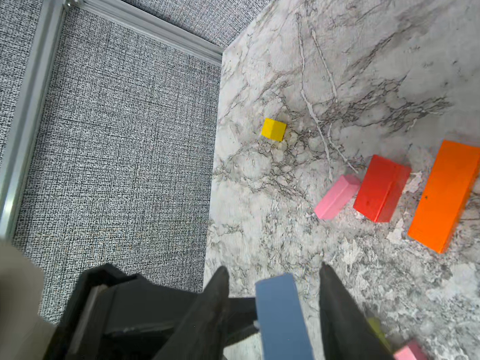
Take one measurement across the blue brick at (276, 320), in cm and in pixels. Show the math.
Physical size ≈ 1.6 cm
Edges: (258, 323), (303, 316)
Apparent size = sqrt((303 - 258)^2 + (323 - 316)^2) = 46 px
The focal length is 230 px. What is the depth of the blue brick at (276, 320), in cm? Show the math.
Distance from the camera = focal length * physical size / apparent size = 230 * 1.6 / 46 = 8.0 cm
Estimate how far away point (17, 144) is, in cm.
45.5
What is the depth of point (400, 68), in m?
0.267
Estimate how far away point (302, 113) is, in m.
0.391
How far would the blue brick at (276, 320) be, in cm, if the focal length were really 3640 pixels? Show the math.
Distance from the camera = focal length * physical size / apparent size = 3640 * 1.6 / 46 = 126.6 cm
